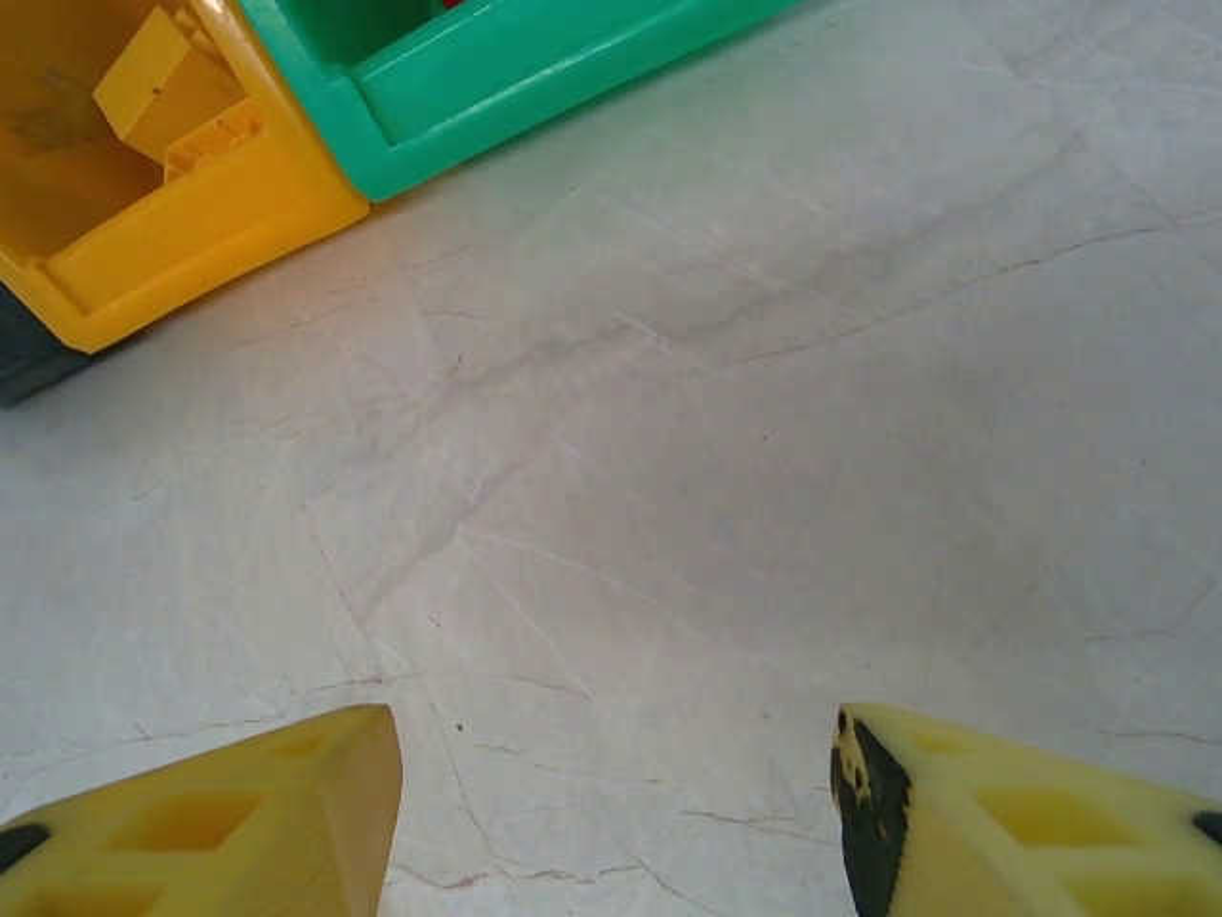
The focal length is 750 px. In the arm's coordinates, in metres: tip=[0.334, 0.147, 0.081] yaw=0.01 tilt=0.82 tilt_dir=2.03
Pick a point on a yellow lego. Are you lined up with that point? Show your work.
Yellow lego: pixel (163, 77)
Where the gripper would land if lowered vertically: (756, 709)
Offset right in the image ~ -0.168 m
Offset up in the image ~ 0.189 m
Image right, in the arm's axes = (cos(yaw), sin(yaw)) = (cos(0.01), sin(0.01)) = (1.000, 0.010)
Image up, in the arm's axes = (-sin(yaw), cos(yaw)) = (-0.010, 1.000)
Move = offset right * image right + offset up * image up = -0.168 * (1.000, 0.010) + 0.189 * (-0.010, 1.000) = (-0.170, 0.187) m
New position = tip + move = (0.334, 0.147) + (-0.170, 0.187) = (0.164, 0.334) m
Length of the move = sqrt((-0.170)**2 + 0.187**2) = 0.253 m
Lined up (within 0.02 m)? 0.253 >= 0.02, so no
